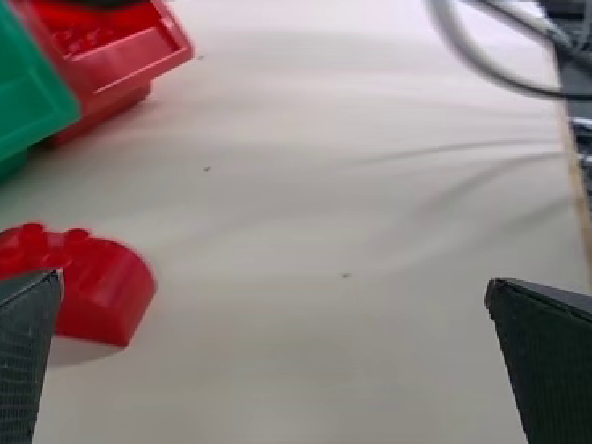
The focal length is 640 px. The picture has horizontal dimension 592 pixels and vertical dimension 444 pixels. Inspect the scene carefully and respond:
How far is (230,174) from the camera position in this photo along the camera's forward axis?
0.304 meters

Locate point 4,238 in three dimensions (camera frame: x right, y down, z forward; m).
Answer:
(-0.098, 0.006, 0.204)

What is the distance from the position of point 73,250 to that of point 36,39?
0.418ft

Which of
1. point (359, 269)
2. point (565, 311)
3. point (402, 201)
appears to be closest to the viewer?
point (565, 311)

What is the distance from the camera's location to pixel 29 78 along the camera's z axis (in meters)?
0.267

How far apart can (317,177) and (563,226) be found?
4.30 inches

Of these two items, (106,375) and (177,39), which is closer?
(106,375)

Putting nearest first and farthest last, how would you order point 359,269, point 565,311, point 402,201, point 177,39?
1. point 565,311
2. point 359,269
3. point 402,201
4. point 177,39

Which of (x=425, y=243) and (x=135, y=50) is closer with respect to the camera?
(x=425, y=243)

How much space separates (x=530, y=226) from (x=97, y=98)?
20.3cm

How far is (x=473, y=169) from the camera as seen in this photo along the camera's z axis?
12.80 inches

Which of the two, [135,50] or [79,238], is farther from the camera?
[135,50]

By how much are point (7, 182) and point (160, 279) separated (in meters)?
0.111

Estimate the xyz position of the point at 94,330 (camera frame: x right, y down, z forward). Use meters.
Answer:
(-0.061, 0.033, 0.186)

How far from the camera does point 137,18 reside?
37.3cm

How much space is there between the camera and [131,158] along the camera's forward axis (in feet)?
1.035

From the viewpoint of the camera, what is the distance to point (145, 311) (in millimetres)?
204

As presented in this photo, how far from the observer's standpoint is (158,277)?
22.3 centimetres

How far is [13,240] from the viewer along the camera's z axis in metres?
0.200

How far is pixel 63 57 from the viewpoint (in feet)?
0.942

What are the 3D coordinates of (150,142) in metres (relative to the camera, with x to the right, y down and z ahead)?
(-0.078, -0.043, 0.336)

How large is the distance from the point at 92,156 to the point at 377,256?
0.157 meters

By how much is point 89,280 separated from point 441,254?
135 mm
